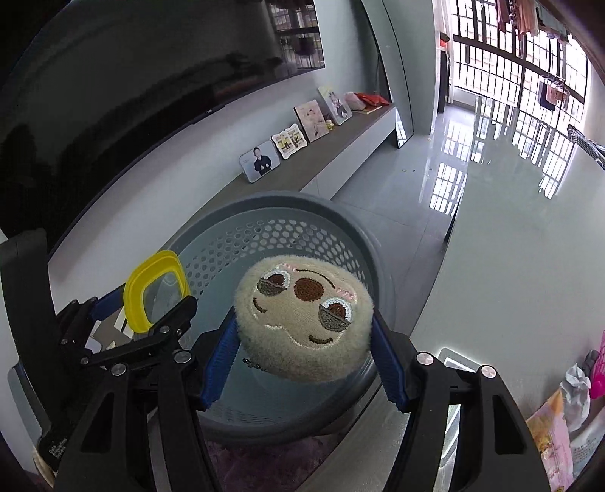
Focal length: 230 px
Q: Looking at this photo, what's the depth of pixel column 218, row 367 in centimetres? Number only.
A: 7.8
Q: What depth does the camera see pixel column 202, row 82 at in centimetres? Number only.
A: 51.0
Q: Guess how far pixel column 256, row 245 is from the lens. (Unit: centimetres) Number only.
A: 31.6
Q: Say the depth of pixel column 159, row 352. (Unit: centimetres) Number only.
A: 10.5
Q: How far is pixel column 356, row 396 from where the picture was taken in centimetres? Number only.
A: 12.9
Q: Determine whether pixel column 394, row 217 is located at a distance greater than 70 cm from the camera. True or false?
A: true
Q: From this vantage point, how far off is pixel column 299, row 438 in centimetres? Number only.
A: 12.0
